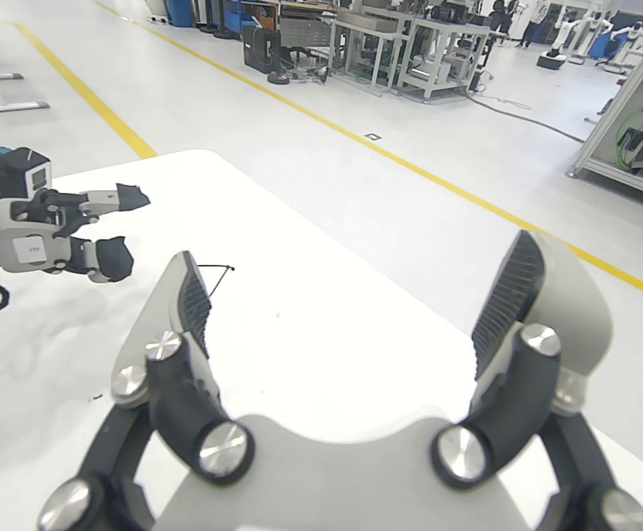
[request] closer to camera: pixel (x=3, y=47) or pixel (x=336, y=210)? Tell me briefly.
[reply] Pixel (x=336, y=210).
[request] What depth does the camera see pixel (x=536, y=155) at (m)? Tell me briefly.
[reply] Approximately 2.71 m.
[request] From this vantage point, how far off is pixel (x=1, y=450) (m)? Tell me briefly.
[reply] Close to 0.33 m.
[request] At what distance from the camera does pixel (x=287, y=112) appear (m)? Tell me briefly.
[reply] Somewhere near 2.78 m.
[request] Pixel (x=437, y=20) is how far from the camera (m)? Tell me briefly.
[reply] 3.14 m.
